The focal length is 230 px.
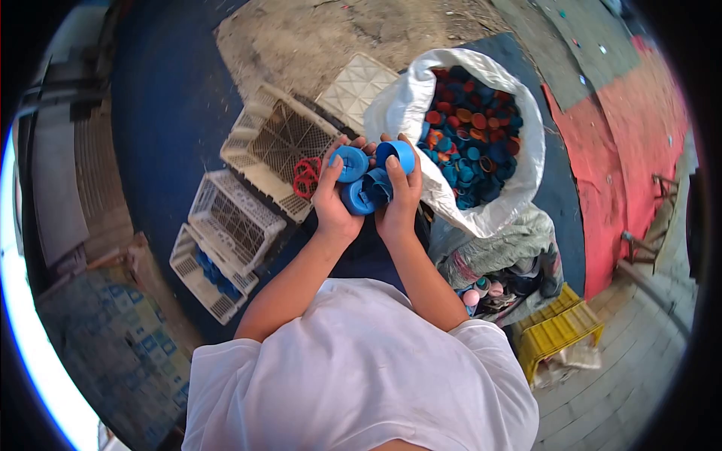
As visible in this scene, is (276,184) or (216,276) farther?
(216,276)

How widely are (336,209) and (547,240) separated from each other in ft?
2.213

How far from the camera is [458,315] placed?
36.3 cm

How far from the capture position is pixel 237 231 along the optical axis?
3.375ft

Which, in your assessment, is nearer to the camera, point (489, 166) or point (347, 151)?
point (347, 151)

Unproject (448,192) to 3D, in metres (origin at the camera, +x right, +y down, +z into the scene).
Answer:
(0.179, -0.065, 0.406)

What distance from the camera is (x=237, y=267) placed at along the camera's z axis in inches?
36.83

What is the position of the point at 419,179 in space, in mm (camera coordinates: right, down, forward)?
(103, -73, 344)

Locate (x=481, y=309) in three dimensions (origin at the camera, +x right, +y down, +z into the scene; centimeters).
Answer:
(52.8, 33.9, 79.9)

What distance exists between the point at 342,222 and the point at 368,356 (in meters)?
0.186

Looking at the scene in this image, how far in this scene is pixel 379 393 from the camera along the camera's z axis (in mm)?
176

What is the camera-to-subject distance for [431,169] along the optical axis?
403mm

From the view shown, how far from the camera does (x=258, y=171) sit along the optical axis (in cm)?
88.7

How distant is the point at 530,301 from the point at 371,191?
823mm

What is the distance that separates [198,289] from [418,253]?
4.185 feet

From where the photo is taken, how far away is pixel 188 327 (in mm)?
2079

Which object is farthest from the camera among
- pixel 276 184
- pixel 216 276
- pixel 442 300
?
pixel 216 276

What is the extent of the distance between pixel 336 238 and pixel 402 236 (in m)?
0.098

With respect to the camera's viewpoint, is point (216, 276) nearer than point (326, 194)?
No

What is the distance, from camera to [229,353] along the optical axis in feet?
0.882

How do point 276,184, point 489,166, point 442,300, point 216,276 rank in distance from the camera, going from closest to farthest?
point 442,300 < point 489,166 < point 276,184 < point 216,276

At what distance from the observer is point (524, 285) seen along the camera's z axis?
2.259ft

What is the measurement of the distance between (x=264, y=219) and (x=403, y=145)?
28.65 inches
